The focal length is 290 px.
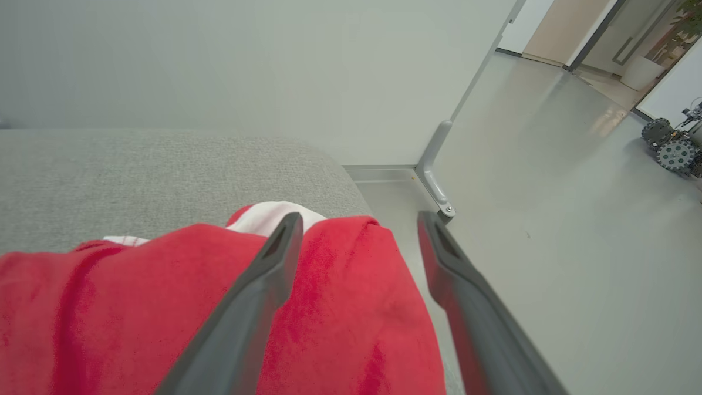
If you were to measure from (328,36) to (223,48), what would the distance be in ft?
0.564

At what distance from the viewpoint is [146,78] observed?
1.450ft

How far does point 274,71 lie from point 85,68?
0.277 meters

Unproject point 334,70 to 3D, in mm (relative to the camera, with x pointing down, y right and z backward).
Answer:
(-235, -30, -536)

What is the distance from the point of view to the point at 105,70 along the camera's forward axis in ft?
1.359

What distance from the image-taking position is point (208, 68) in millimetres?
462

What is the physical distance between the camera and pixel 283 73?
50.8 centimetres

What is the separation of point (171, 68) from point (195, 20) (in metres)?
0.086

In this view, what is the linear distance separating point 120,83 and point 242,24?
0.211 m

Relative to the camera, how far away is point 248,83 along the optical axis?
1.644ft

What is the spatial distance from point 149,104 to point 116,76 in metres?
0.060

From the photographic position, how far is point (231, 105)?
51.9 centimetres

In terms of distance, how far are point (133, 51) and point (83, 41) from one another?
6.1 cm

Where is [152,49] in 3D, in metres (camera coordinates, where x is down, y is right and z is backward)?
(-0.220, -0.294, -0.416)

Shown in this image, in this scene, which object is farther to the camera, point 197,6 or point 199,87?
point 199,87

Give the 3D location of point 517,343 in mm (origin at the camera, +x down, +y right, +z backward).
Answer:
(31, 36, -61)

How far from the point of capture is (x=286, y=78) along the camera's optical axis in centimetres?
51.6

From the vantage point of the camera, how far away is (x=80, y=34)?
37.1 cm

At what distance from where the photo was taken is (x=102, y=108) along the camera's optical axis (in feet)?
1.481
